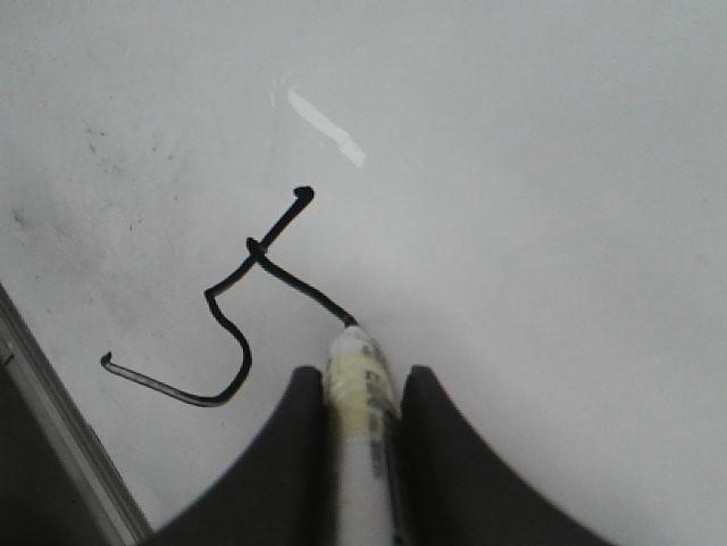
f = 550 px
How far back from the lens is the spot at pixel (21, 196) in mm? Reply in plain English.
=> The depth is 254 millimetres.
Locate the white marker and estimate the distance from the camera (mm).
=> (364, 431), 99 millimetres
Depth comparison between the spot at pixel (417, 378) and the spot at pixel (394, 223): which is farther? Reply in plain English.
=> The spot at pixel (394, 223), by depth.
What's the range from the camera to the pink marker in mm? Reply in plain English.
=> I can't spot any pink marker.
